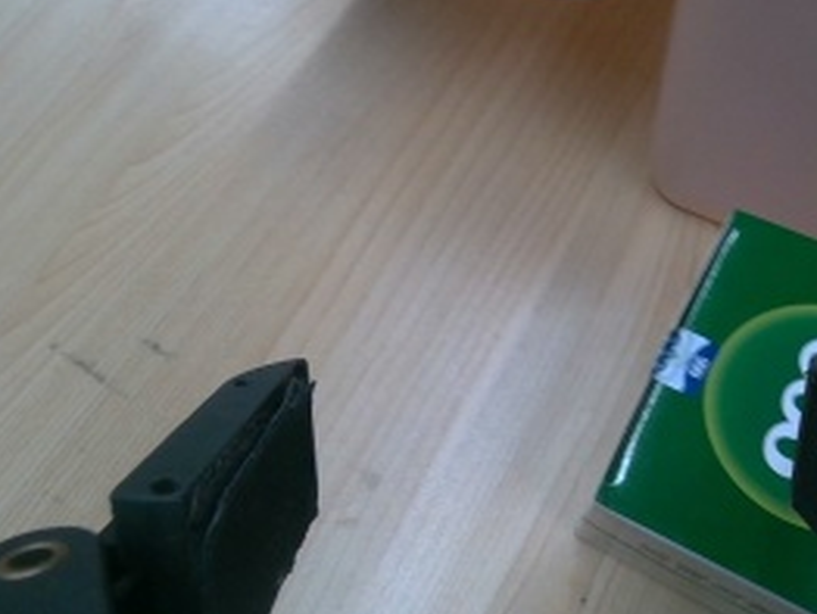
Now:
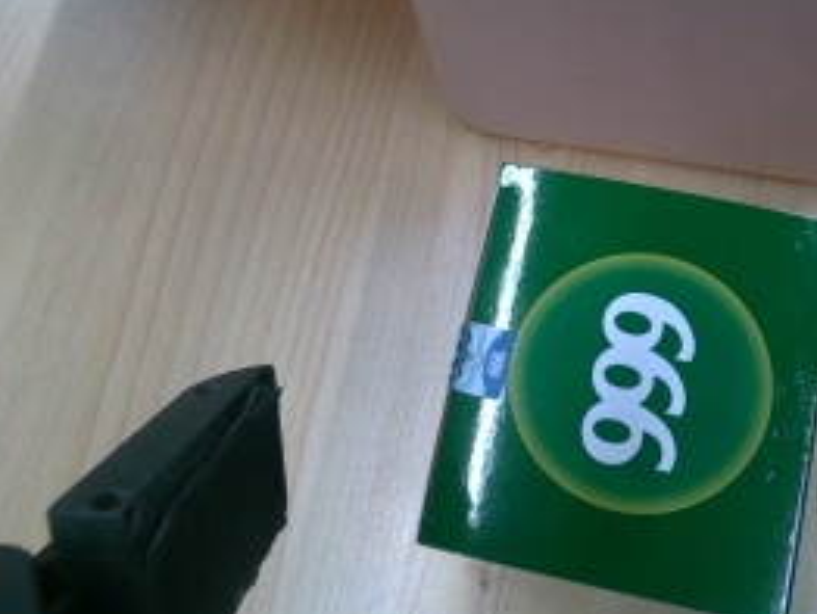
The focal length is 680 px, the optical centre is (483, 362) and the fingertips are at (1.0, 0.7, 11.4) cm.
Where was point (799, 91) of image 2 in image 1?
out of view
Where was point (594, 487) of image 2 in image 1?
[766, 495]
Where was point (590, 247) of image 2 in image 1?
[799, 294]
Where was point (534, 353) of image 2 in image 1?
[732, 368]
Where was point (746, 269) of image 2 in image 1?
out of view
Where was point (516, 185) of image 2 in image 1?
[744, 228]
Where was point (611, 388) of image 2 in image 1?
[797, 413]
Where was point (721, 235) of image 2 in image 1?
out of view
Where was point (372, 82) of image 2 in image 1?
[585, 141]
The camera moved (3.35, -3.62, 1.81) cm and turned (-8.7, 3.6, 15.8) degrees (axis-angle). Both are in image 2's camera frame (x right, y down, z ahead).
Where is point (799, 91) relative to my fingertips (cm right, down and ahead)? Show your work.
Match in image 1: out of view, so can't triangulate
Estimated depth: about 17.9 cm
Right of the camera = (x - centre x) * depth / focal length = (799 - 483) * 17.9 / 680 = 8.3 cm
Down from the camera = (y - centre y) * depth / focal length = (91 - 362) * 17.9 / 680 = -7.1 cm
From the fingertips = (right, down, depth) - fingertips = (8.3, -7.1, 17.9) - (1.0, 0.7, 11.4) = (7.3, -7.8, 6.5) cm
Between the fingers? no
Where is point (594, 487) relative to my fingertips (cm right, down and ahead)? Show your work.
Match in image 1: (766, 495)
Lens distortion: small
With the camera's turn undone = (766, 495) rotated by (8.7, -3.6, -15.8) degrees = (726, 316)
Disparity in y = 316 - 487 = -171 px
Pixels from centre = 316 - 362 = -46 px
Depth = (focal length * move down - pixels from centre * move ahead) / disparity = (680 * (-3.62) - (-46) * 1.81) / (-171) = (-2461.6 - (-83.26)) / (-171) = -2378.34 / (-171) = 13.9 cm
Right of the camera = (x - centre x) * depth / focal length = (594 - 483) * 13.9 / 680 = 2.3 cm
Down from the camera = (y - centre y) * depth / focal length = (487 - 362) * 13.9 / 680 = 2.6 cm
From the fingertips = (right, down, depth) - fingertips = (2.3, 2.6, 13.9) - (1.0, 0.7, 11.4) = (1.3, 1.9, 2.5) cm
Between the fingers? no
